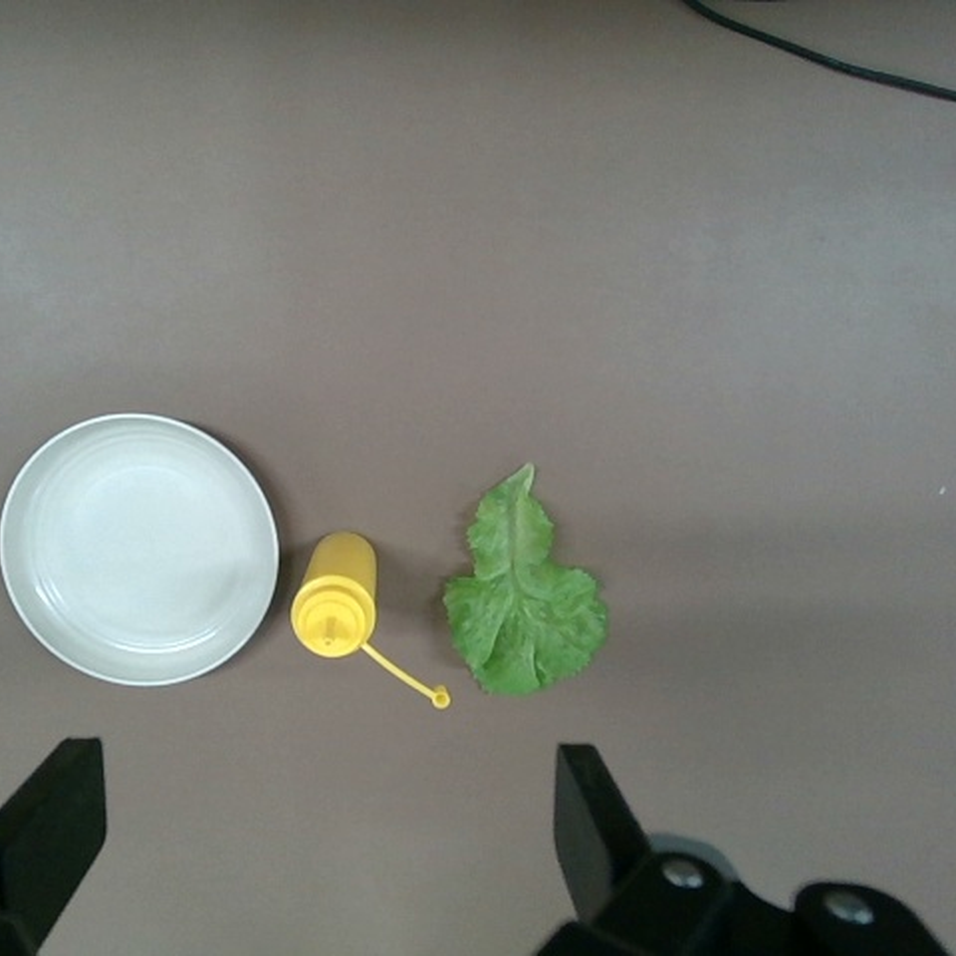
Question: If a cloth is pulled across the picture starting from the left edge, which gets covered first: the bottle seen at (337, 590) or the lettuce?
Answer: the bottle

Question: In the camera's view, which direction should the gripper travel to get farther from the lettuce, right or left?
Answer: left

